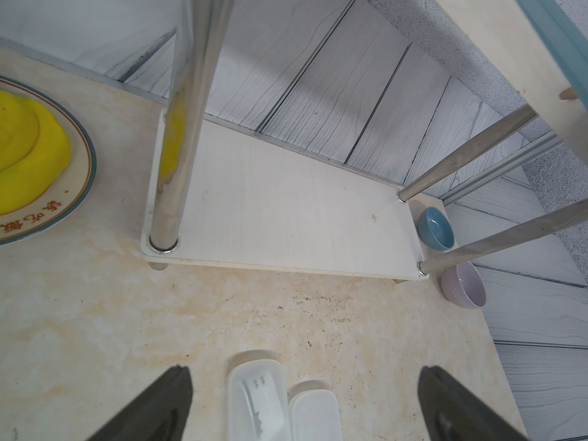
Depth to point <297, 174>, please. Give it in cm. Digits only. 41.1
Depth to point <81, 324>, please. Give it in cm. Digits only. 25.0
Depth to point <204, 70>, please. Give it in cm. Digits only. 11.3
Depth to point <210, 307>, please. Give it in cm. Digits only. 32.0
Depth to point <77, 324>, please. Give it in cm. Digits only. 24.9
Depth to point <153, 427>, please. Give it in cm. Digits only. 7.0
